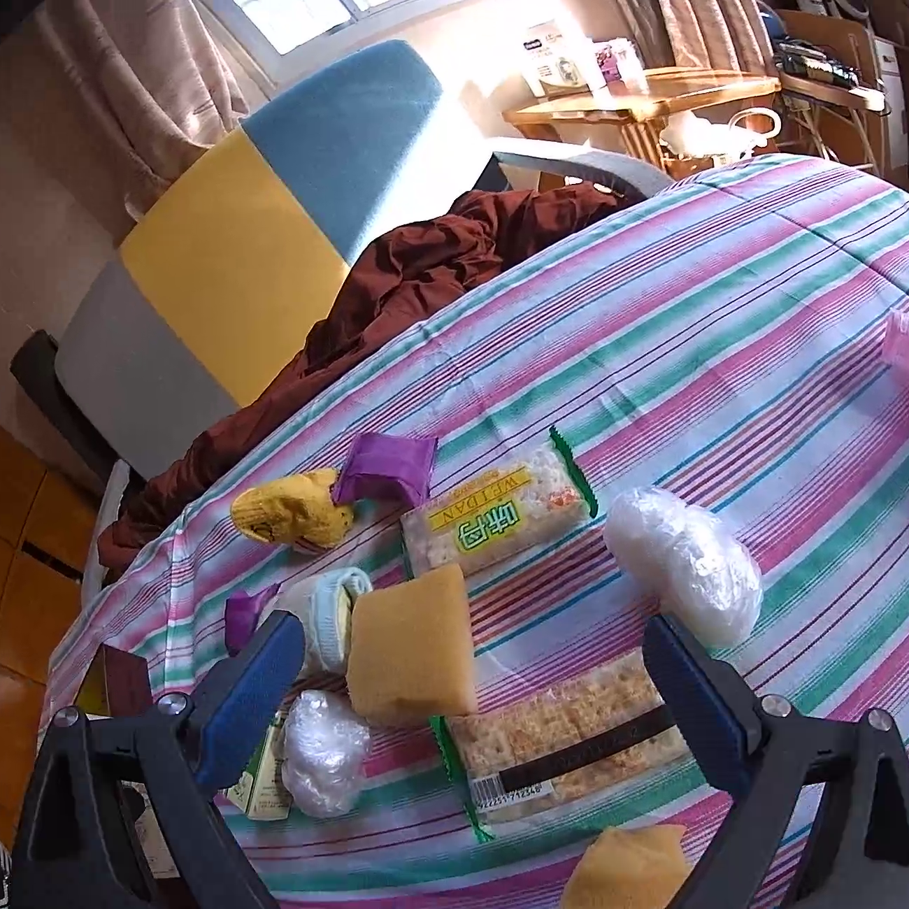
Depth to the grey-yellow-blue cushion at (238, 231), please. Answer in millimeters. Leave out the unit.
646
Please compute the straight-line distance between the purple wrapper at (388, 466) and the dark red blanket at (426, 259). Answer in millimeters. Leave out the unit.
371
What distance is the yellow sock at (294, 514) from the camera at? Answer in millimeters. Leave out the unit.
248
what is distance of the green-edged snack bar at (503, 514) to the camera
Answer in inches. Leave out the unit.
8.3
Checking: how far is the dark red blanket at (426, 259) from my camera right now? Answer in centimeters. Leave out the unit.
49.5
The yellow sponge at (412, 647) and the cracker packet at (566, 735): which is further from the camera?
yellow sponge
